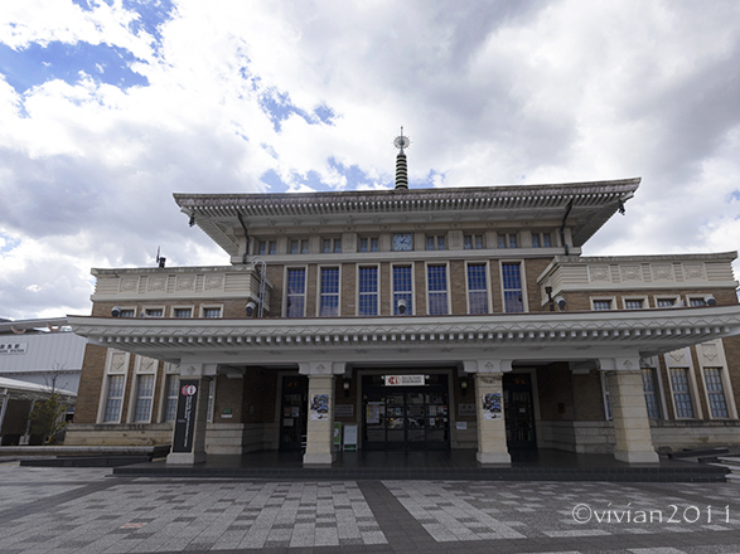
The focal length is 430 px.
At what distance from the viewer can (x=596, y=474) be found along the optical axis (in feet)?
41.7

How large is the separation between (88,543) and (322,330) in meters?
8.31

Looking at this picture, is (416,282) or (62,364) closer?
(416,282)

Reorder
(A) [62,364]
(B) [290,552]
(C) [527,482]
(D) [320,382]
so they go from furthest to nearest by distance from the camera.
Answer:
(A) [62,364] > (D) [320,382] > (C) [527,482] > (B) [290,552]

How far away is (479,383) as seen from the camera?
14805mm

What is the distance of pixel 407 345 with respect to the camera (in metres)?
14.8

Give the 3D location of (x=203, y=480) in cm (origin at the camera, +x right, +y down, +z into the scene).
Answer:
(-514, 631, 1339)

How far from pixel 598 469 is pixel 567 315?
4.75m

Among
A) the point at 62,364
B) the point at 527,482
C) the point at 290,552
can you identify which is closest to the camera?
the point at 290,552

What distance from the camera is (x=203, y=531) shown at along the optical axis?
7596mm

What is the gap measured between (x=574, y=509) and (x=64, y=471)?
16462 mm

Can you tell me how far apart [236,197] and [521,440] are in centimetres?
1754

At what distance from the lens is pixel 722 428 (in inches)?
683

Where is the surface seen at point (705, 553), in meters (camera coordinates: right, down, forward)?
(4.89, 4.03, 6.04)

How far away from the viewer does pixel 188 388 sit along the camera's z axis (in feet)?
51.1

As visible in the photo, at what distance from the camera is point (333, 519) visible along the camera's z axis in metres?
8.35

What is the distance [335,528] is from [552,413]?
1418 cm

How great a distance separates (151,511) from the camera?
910 cm

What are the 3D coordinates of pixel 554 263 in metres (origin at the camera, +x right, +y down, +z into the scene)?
(8.11, -0.59, 18.46)

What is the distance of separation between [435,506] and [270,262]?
1476 cm

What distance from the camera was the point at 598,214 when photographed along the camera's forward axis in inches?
809

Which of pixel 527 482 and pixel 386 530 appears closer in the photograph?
pixel 386 530

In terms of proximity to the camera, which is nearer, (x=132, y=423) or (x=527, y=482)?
(x=527, y=482)
